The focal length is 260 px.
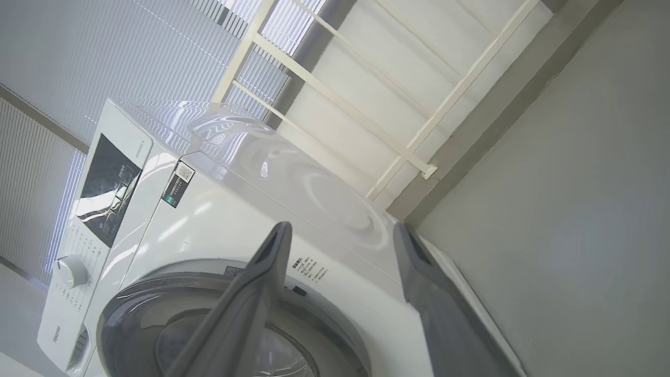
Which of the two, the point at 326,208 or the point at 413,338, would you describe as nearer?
the point at 413,338

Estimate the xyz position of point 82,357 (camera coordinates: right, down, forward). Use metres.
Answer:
(-0.494, 0.332, 0.475)

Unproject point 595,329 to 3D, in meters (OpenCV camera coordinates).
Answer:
(0.444, 0.239, 0.413)

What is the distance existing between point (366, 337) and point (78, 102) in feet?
5.40

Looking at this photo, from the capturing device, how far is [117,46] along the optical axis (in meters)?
1.11

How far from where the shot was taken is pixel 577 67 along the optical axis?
83.5 centimetres

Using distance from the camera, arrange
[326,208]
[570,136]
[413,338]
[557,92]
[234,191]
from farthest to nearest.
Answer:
[557,92] > [570,136] > [326,208] > [413,338] > [234,191]

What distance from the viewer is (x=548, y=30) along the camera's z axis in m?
1.00

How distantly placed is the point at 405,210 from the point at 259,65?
2.887 feet

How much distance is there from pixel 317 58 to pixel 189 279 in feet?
3.25

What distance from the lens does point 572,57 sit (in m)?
0.88

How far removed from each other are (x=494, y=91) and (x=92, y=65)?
1823mm

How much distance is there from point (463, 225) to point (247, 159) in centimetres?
74.8

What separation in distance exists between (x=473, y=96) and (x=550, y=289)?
91.7cm

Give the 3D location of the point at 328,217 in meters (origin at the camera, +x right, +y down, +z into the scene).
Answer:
(-0.009, 0.049, 0.442)

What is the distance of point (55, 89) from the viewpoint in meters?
1.17

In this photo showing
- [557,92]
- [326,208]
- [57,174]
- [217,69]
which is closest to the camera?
[326,208]

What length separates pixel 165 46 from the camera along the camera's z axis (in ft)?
3.66

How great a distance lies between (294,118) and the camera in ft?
3.75

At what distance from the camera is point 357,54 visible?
1.05 metres

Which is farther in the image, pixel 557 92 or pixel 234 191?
pixel 557 92

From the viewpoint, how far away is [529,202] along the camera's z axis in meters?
0.70

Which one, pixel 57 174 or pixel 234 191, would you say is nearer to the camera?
pixel 234 191
